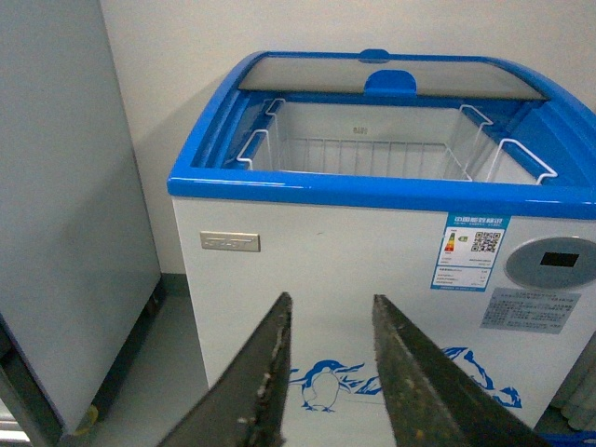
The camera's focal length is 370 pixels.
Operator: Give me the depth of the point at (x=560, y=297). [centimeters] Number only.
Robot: 41
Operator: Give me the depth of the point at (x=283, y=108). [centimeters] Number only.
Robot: 79
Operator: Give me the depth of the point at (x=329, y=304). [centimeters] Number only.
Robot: 44
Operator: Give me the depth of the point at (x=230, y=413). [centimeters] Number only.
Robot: 6
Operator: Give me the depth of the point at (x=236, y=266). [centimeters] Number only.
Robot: 43
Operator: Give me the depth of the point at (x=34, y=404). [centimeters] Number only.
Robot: 69
